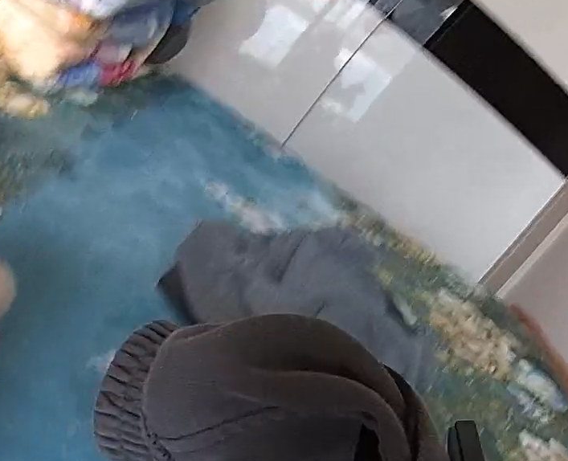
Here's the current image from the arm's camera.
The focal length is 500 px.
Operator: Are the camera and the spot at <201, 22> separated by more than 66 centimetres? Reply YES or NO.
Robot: YES
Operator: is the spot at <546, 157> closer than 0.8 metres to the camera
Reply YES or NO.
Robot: NO
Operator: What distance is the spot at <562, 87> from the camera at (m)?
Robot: ~1.70 metres
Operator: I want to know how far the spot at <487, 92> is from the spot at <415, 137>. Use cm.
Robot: ~33 centimetres
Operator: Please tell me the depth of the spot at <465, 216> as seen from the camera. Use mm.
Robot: ~1911 millimetres
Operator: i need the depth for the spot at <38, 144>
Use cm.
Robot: ~67 centimetres
